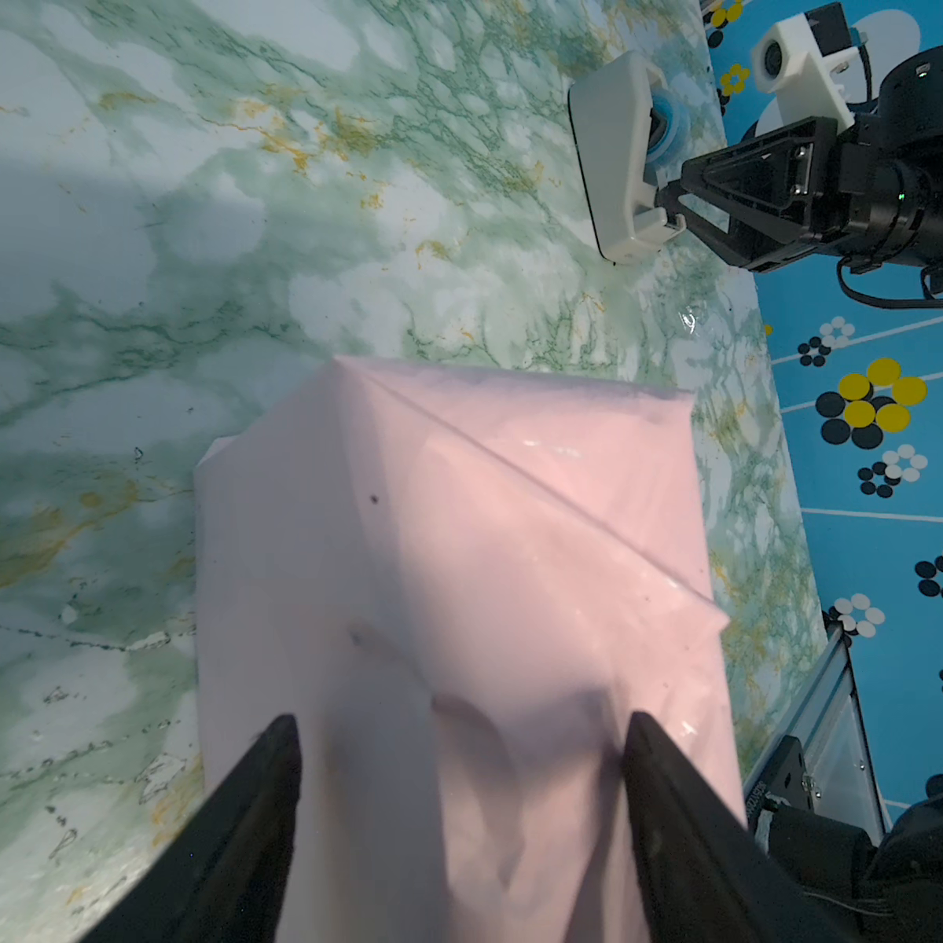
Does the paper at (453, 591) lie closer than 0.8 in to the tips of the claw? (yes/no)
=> no
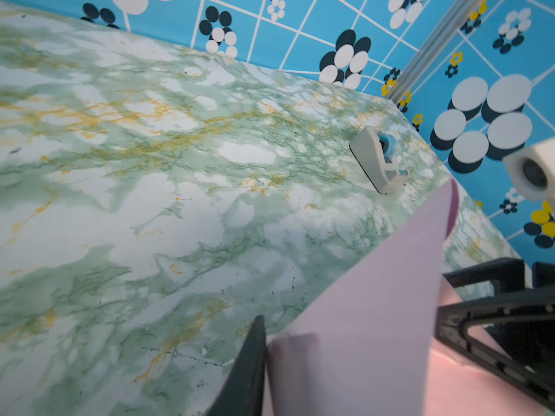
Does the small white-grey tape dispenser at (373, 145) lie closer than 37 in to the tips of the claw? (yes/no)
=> yes
